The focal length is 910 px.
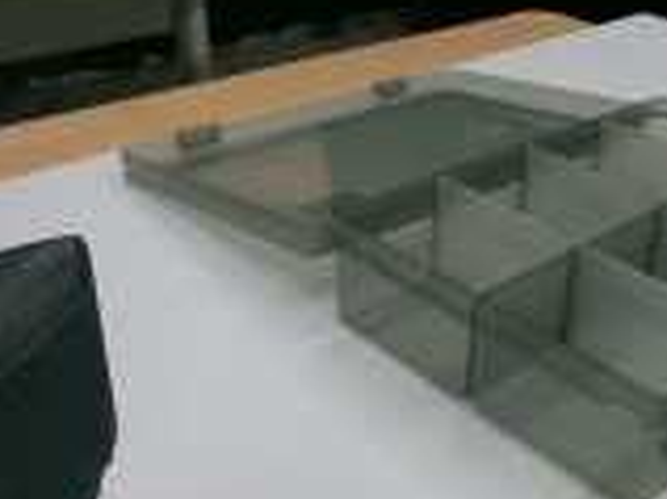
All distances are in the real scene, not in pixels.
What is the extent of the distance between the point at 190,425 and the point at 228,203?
0.10 m

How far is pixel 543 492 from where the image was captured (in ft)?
0.80

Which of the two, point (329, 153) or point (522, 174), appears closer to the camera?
point (522, 174)

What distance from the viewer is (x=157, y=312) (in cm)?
32.4

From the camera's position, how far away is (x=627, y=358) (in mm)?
276

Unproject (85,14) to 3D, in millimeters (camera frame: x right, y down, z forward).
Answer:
(-450, -435, 1830)

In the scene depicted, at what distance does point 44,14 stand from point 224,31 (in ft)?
2.69

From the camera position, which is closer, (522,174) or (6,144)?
(522,174)

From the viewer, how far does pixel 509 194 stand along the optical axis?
0.35 m

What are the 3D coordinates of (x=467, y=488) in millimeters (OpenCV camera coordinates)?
(37, 66, 247)

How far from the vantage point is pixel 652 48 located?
60.3 centimetres

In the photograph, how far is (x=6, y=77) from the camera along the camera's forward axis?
7.246ft

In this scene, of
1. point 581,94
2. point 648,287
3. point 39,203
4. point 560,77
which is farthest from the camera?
point 560,77

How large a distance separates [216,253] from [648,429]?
0.632 ft

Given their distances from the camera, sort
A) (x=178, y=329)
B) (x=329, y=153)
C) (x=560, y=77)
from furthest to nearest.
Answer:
(x=560, y=77) → (x=329, y=153) → (x=178, y=329)

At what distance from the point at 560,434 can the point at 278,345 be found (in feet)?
0.34

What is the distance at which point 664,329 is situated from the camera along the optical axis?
0.26 meters

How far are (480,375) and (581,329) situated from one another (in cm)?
4.5

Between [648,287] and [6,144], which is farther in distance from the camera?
[6,144]

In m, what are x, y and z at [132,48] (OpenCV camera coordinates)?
(-0.466, -0.477, 2.319)

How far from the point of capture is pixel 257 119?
461 millimetres

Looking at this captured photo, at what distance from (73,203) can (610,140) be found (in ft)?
0.73

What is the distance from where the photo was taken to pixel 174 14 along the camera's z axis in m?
1.90
